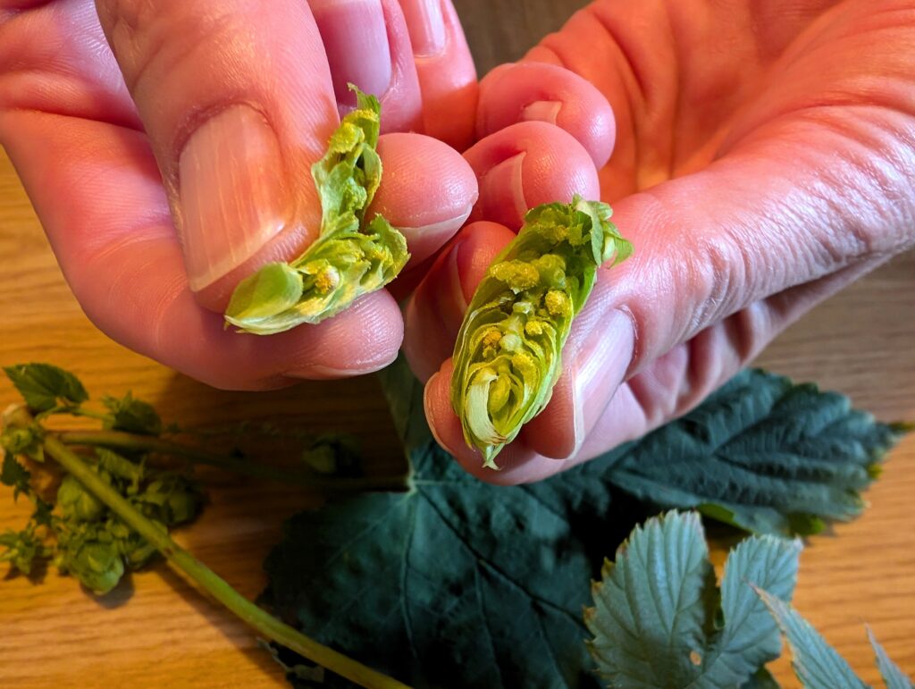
> how far is the green hop cone at (528,319) from the large leaf at (525,545) in real life
(1) 0.247 m
(2) 0.056 m
(3) 0.091 m
(4) 0.150 m
2
